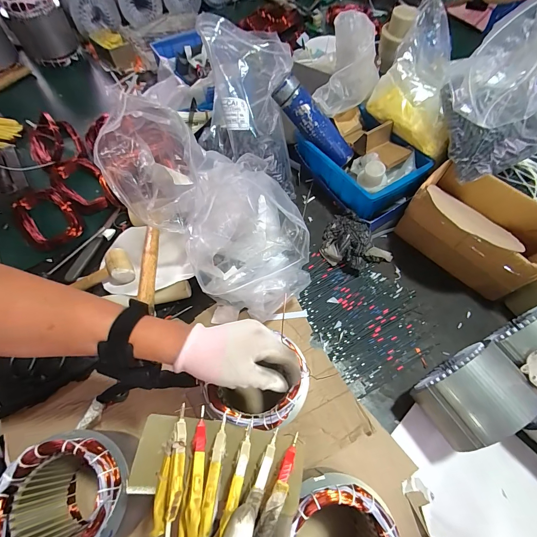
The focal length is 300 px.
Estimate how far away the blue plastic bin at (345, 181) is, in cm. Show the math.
Endpoints: (295, 147), (434, 168)
True size ≈ 33.7 cm
Size in pixels = √((434 − 295)² + (168 − 147)²) = 141 px
Depth = focal length × true size / size in pixels = 300 × 33.7 / 141 = 71.7 cm
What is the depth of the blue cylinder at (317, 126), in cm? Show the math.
Endpoints: (280, 83), (346, 165)
True size ≈ 24.3 cm
Size in pixels = √((346 − 280)² + (165 − 83)²) = 105 px
Depth = focal length × true size / size in pixels = 300 × 24.3 / 105 = 69.4 cm
